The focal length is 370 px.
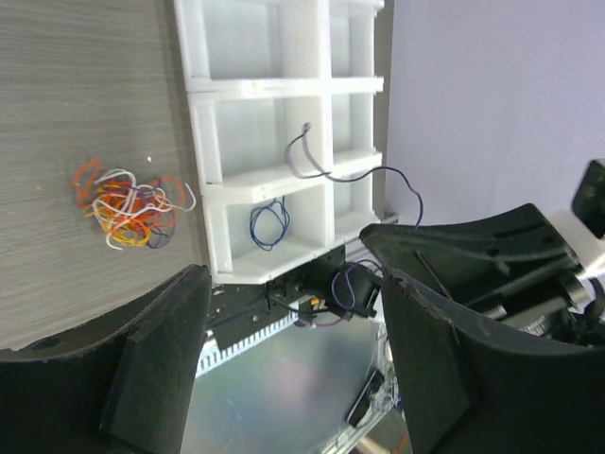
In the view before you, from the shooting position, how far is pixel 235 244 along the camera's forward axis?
540 millimetres

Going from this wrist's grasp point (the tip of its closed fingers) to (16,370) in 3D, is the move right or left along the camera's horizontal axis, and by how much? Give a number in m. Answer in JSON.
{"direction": "left", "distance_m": 0.034}

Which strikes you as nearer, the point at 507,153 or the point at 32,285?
the point at 32,285

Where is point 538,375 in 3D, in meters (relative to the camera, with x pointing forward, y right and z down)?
(0.053, 0.034, 0.021)

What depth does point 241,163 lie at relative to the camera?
1.703ft

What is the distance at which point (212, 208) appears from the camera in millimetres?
460

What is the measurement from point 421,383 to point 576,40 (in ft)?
2.308

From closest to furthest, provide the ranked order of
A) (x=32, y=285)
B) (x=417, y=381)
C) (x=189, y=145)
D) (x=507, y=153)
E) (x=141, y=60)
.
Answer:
(x=417, y=381), (x=32, y=285), (x=141, y=60), (x=189, y=145), (x=507, y=153)

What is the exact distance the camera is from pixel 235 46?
477 millimetres

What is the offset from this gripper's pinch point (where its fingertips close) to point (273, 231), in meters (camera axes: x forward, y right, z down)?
(0.440, -0.044, -0.015)

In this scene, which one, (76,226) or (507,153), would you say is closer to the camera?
(76,226)

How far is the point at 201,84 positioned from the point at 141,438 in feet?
1.293

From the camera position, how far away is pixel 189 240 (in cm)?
48.8

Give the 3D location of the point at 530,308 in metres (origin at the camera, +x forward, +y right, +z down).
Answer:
(0.232, 0.143, 0.050)

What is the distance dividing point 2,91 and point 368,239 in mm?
342

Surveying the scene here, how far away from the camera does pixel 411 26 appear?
747 mm

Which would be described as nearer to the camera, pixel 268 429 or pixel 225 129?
pixel 225 129

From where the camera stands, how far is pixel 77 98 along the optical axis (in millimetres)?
364

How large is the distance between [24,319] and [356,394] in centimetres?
74.8

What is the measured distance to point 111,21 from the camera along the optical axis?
0.372 metres

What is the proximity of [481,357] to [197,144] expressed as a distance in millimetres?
417

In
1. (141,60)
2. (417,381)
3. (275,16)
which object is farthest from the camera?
(275,16)

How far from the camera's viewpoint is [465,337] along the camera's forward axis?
0.078m

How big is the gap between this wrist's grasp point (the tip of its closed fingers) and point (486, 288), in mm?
154

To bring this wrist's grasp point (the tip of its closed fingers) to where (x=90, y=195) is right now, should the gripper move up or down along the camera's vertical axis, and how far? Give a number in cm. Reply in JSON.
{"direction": "up", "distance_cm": 5.4}

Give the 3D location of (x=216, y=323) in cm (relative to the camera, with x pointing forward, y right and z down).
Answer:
(54.8, -12.8, 14.0)

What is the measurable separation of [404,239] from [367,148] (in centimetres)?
45.8
